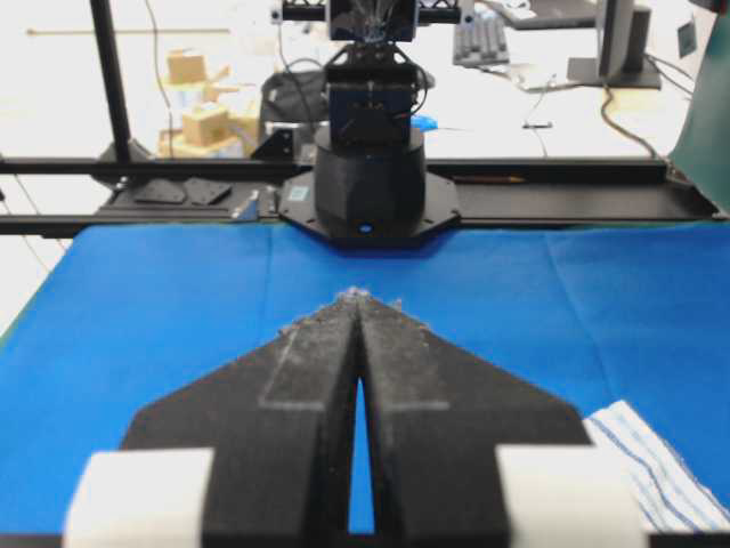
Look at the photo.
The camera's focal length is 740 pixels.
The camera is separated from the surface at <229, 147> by 3.000 meters.
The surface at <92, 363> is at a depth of 0.603 meters.
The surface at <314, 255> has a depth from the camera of 0.751 meters.
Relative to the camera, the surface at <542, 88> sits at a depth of 1.364 meters.
